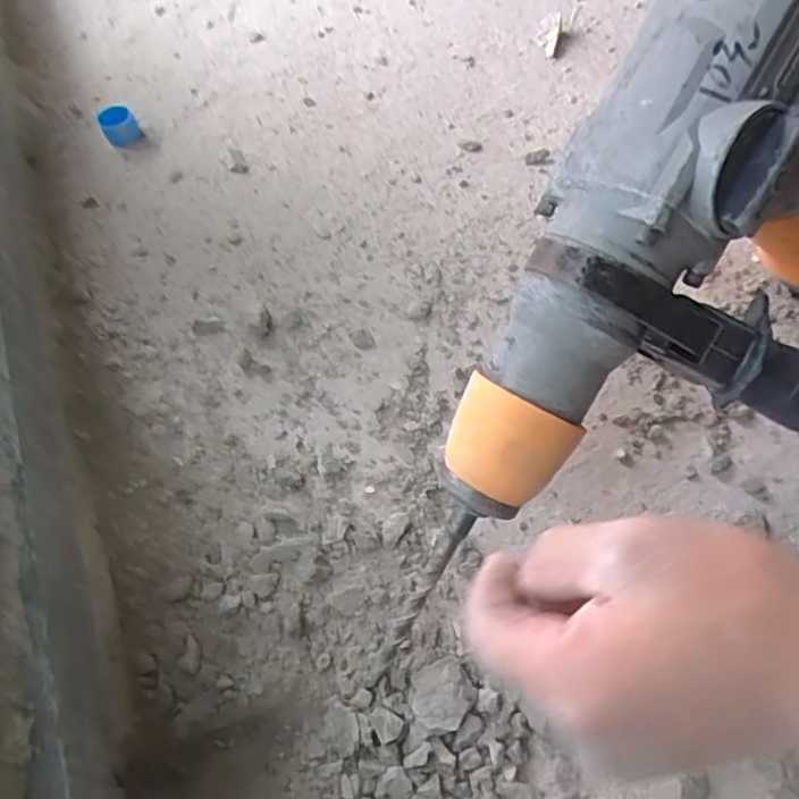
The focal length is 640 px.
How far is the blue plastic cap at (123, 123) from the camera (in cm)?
52.9
